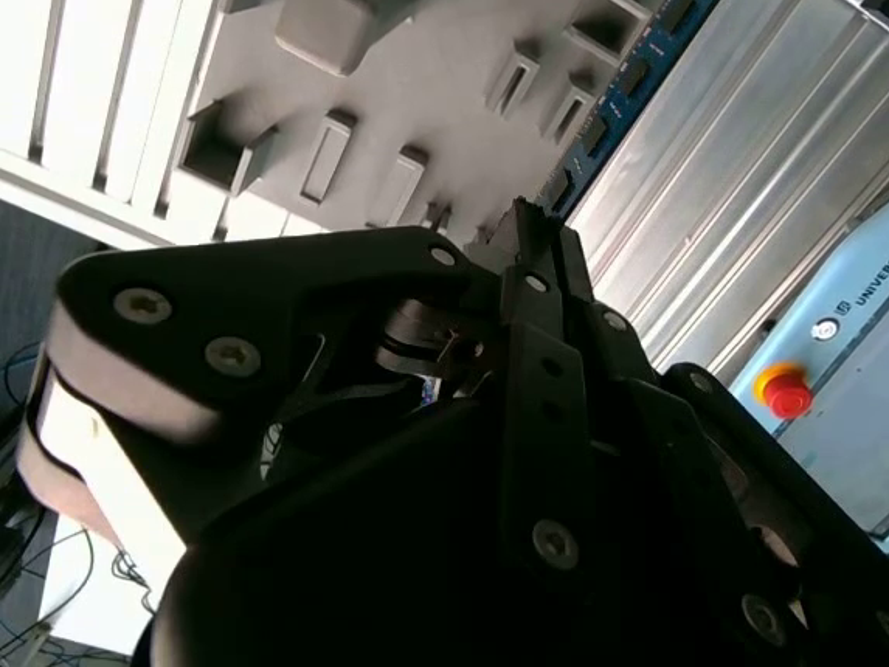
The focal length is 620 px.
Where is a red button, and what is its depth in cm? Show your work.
Location: (787, 396)
Edges: (777, 375), (798, 417)
Size in pixels = sqrt((798 - 777)^2 + (417 - 375)^2) = 47 px
True size ≈ 3.1 cm
Depth = focal length * true size / size in pixels = 620 * 3.1 / 47 = 40.9 cm
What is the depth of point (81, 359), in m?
0.071
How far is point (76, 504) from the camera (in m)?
0.086
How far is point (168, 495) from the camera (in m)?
0.068
